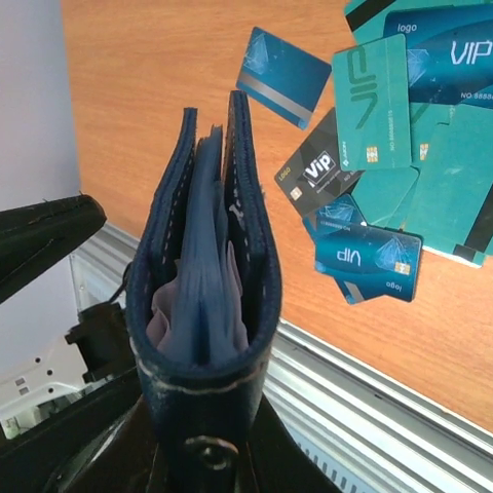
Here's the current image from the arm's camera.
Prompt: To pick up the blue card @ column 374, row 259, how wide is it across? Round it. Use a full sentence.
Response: The width of the blue card @ column 374, row 259 is 3 in.

